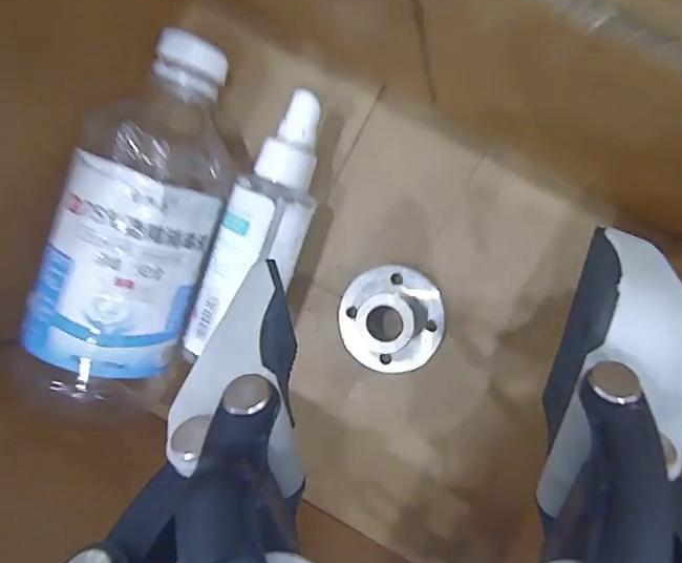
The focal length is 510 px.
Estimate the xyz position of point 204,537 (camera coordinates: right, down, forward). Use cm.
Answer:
(-1.8, 3.4, 7.1)

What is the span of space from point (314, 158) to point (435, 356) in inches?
4.67

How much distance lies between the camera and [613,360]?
7.8cm

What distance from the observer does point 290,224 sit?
247 millimetres

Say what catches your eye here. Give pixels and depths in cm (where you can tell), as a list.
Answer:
- flange [393, 316]: 26.8 cm
- clear bottle [121, 250]

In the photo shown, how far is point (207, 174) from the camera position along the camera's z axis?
24.5cm

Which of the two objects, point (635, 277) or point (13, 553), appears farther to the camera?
point (13, 553)

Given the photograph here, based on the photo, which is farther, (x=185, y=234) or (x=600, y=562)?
(x=185, y=234)

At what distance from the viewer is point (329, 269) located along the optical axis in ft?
0.908

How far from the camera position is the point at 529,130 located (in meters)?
0.194

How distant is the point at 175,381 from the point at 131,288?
77 mm

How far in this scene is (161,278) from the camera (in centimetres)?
24.4

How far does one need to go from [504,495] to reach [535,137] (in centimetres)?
18.8

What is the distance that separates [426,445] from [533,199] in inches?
5.63

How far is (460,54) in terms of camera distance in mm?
157

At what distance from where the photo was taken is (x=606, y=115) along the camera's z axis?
135mm

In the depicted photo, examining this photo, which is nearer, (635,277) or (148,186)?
(635,277)

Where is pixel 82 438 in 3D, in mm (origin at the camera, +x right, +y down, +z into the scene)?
(-124, 76, 266)
